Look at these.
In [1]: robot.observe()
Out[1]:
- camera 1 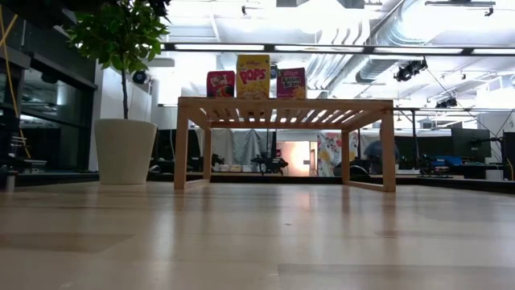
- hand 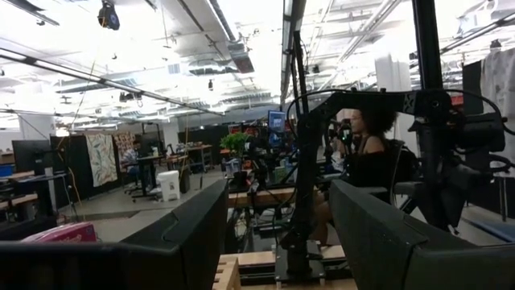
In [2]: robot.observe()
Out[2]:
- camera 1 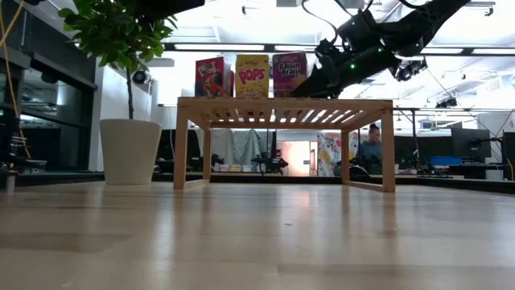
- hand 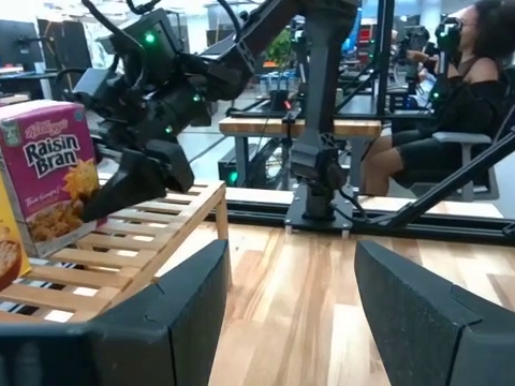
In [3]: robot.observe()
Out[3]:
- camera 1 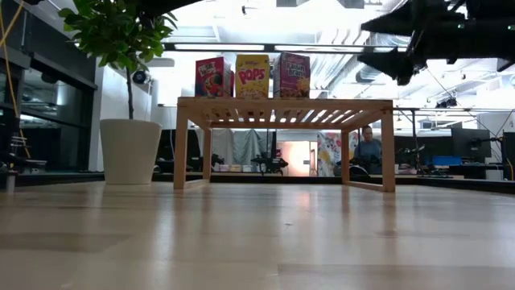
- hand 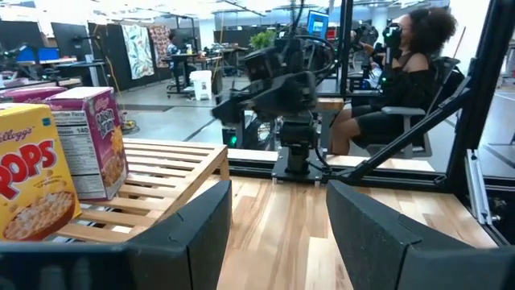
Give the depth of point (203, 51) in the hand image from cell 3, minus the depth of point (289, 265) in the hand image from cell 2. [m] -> 4.64 m
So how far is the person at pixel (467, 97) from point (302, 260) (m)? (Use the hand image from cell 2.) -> 1.44 m
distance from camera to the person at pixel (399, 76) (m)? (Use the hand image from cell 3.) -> 1.61 m
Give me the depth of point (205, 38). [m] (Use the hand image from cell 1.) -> 4.50 m
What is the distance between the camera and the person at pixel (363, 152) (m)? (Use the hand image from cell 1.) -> 1.68 m
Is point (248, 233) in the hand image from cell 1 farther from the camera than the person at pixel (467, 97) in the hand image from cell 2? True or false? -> True
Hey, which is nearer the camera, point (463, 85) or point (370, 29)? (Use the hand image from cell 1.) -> Point (463, 85)
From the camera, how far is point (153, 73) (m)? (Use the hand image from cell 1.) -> 5.36 m
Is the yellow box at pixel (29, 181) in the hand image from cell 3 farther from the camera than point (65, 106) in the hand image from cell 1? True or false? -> False
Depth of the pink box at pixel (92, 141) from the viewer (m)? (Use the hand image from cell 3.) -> 0.28 m
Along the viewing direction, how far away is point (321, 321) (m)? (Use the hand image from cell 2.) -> 0.45 m
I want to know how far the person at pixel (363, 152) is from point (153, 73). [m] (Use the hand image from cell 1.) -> 4.91 m
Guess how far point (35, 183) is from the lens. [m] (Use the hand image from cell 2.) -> 0.28 m
